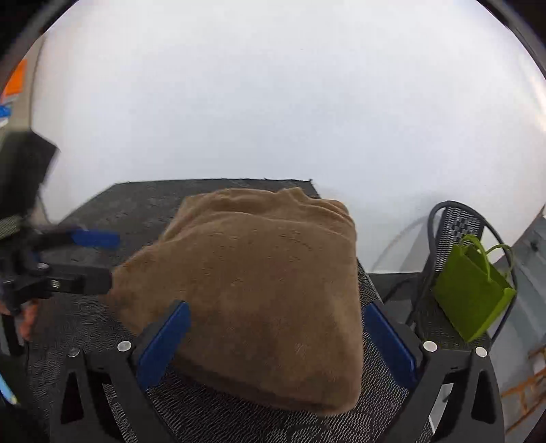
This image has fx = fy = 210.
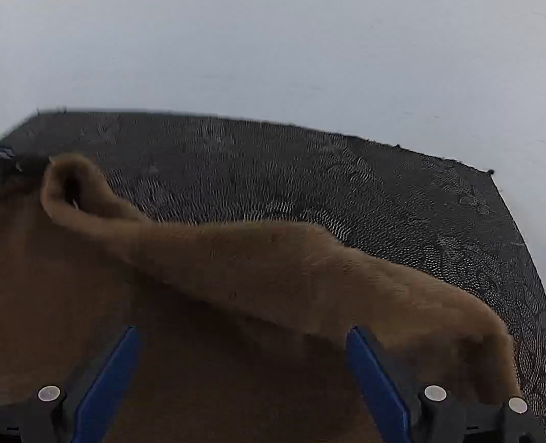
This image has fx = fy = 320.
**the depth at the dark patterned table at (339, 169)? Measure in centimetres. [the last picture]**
About 36.3 cm.

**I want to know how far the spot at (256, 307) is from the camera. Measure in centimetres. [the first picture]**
About 16.0 cm.

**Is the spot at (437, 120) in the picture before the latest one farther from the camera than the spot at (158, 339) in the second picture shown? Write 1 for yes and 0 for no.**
1

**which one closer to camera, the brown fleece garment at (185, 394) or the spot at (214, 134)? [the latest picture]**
The brown fleece garment at (185, 394).

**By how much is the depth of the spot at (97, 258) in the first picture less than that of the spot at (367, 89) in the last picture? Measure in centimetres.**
13.4 cm.

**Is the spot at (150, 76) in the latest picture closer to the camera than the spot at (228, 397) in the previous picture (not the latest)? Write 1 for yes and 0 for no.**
0

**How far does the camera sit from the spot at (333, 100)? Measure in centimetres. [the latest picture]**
About 44.3 cm.

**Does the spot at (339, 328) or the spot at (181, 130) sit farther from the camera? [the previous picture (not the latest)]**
The spot at (181, 130).

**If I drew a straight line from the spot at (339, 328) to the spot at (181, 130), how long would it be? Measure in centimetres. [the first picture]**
About 69.7 cm.

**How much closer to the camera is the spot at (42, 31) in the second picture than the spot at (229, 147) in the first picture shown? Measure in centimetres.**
25.1 cm.

